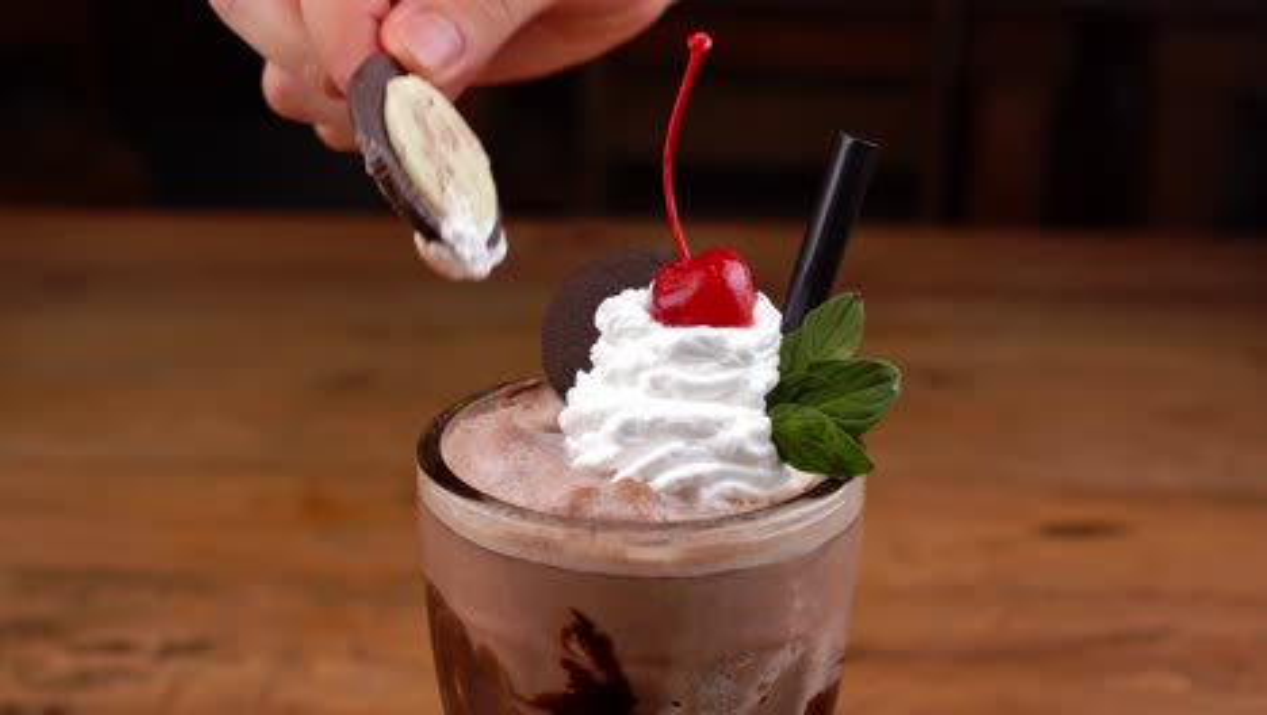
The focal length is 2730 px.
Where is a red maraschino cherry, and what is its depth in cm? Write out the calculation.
Position in the image: (707, 272)
Opposite edges: (688, 39), (705, 323)
Apparent size = √((705 - 688)² + (323 - 39)²) = 285 px
True size ≈ 5.4 cm
Distance from the camera = focal length · true size / apparent size = 2730 · 5.4 / 285 = 51.7 cm
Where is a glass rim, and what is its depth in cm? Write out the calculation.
Position in the image: (599, 524)
Opposite edges: (415, 453), (859, 480)
Apparent size = √((859 - 415)² + (480 - 453)²) = 445 px
True size ≈ 8.4 cm
Distance from the camera = focal length · true size / apparent size = 2730 · 8.4 / 445 = 51.5 cm
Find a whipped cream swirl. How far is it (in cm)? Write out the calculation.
Position in the image: (680, 407)
Opposite edges: (591, 353), (810, 483)
Apparent size = √((810 - 591)² + (483 - 353)²) = 255 px
True size ≈ 4.7 cm
Distance from the camera = focal length · true size / apparent size = 2730 · 4.7 / 255 = 50.3 cm
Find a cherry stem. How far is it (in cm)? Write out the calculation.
Position in the image: (672, 136)
Opposite edges: (678, 253), (694, 33)
Apparent size = √((694 - 678)² + (253 - 33)²) = 221 px
True size ≈ 4.3 cm
Distance from the camera = focal length · true size / apparent size = 2730 · 4.3 / 221 = 53.1 cm
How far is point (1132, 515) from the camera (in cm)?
68.6
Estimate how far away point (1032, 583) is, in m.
0.65
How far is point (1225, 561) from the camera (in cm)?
65.9
